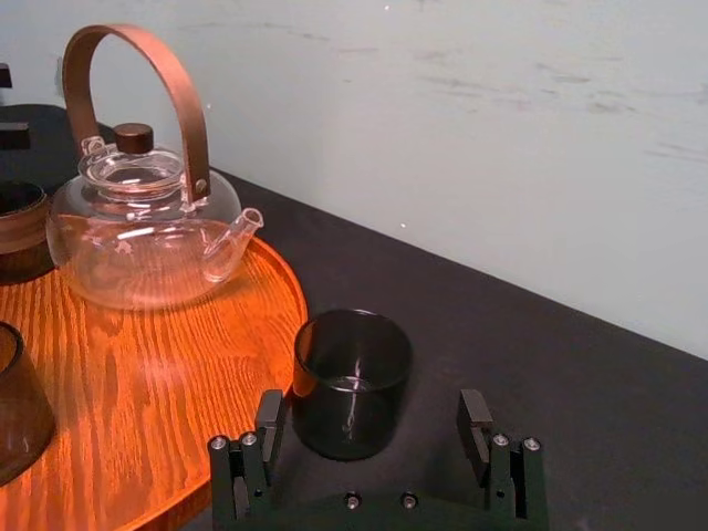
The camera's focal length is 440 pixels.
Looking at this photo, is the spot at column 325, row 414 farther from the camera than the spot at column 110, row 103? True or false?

False

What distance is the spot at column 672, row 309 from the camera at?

0.349m

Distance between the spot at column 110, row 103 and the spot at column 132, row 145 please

0.471m

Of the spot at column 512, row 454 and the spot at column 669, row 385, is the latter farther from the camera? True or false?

True

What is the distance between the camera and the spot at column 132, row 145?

0.303m

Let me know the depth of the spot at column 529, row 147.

0.360m

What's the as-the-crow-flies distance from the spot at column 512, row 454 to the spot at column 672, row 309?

0.286m

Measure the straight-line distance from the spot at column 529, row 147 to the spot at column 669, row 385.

0.210m

